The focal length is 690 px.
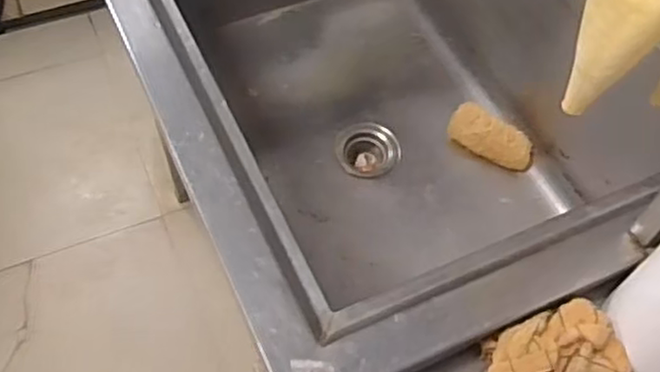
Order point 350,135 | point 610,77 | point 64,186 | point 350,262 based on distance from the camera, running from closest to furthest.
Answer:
1. point 610,77
2. point 350,262
3. point 350,135
4. point 64,186

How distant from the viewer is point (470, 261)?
721mm

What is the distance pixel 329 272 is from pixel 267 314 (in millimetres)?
491

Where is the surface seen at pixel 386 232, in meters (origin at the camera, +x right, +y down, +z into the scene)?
(0.098, 0.080, 1.186)

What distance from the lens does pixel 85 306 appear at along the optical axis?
1.540 metres

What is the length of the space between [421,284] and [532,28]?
1.868 feet

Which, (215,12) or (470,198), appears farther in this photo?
(215,12)

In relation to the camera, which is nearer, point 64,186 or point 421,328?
point 421,328

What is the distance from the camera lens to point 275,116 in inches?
51.52

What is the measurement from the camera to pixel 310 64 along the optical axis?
138.6cm

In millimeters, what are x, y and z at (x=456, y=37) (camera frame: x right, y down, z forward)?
(249, -291, 1357)

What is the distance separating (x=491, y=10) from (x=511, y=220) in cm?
36.1

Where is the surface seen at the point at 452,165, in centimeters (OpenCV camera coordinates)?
(22.4, -3.7, 125.3)

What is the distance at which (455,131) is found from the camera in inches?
49.56

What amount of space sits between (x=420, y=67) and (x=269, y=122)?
338 millimetres

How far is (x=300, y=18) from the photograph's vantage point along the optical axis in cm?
141.1

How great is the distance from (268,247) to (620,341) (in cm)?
35.1

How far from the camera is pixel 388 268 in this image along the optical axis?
1141 mm

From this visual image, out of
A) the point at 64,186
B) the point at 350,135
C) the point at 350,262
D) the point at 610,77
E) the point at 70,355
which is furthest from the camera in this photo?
the point at 64,186

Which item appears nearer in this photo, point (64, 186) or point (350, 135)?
point (350, 135)

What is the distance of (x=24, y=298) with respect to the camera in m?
1.599

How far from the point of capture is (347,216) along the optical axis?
47.27 inches

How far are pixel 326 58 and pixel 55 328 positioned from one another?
839 mm
